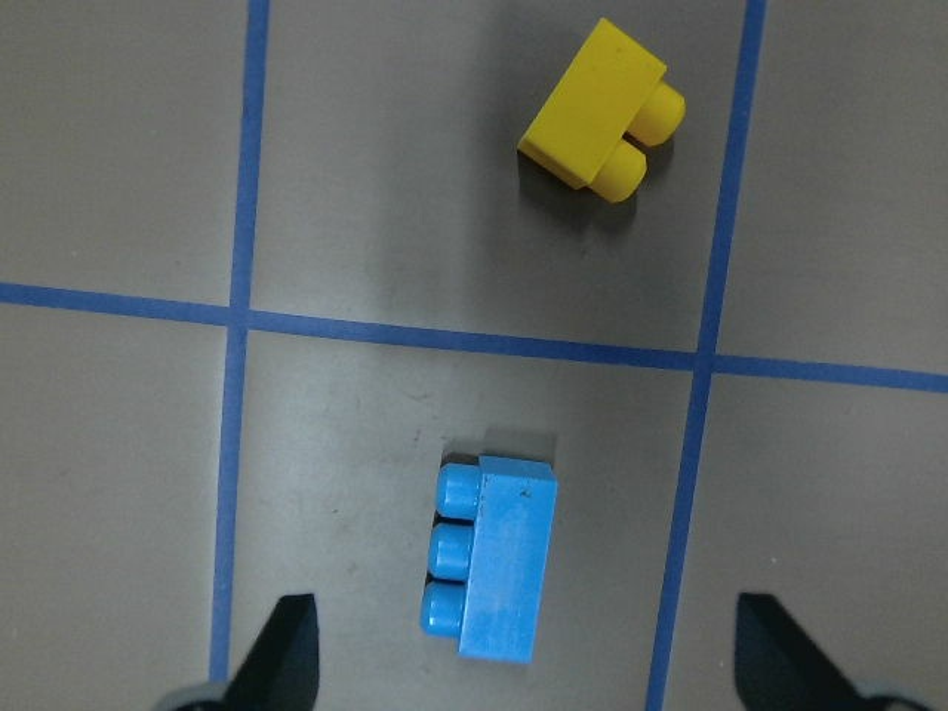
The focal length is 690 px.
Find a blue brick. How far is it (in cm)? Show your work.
Pixel: (498, 499)
Endpoints: (474, 657), (501, 457)
Size in pixels = √((501 - 474)² + (657 - 457)²) = 202 px
Actual size ≈ 10.0 cm
Distance = focal length × actual size / size in pixels = 690 × 10.0 / 202 = 34.2 cm
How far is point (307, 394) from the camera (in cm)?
35.2
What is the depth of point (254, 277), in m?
0.342
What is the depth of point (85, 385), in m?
0.346
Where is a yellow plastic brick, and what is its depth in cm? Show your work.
Pixel: (611, 95)
Endpoints: (566, 181), (651, 54)
Size in pixels = √((651 - 566)² + (181 - 54)²) = 153 px
Actual size ≈ 6.6 cm
Distance = focal length × actual size / size in pixels = 690 × 6.6 / 153 = 29.8 cm
